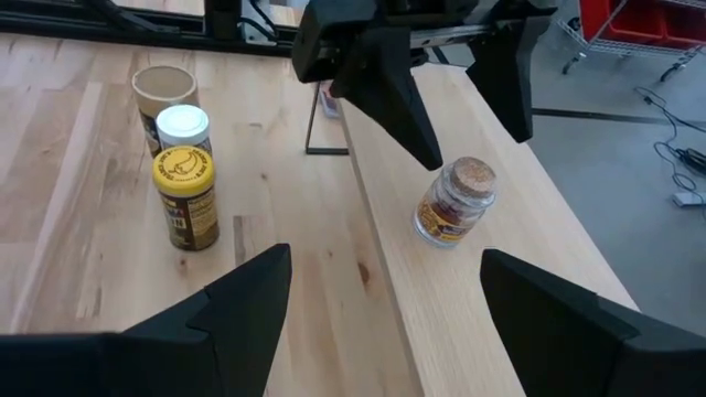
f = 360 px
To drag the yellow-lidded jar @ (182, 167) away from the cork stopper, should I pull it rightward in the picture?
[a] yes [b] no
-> [b] no
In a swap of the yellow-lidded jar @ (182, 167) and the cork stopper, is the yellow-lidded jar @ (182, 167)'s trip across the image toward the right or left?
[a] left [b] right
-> [b] right
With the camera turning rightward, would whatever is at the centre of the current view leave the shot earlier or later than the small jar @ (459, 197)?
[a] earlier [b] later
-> [a] earlier
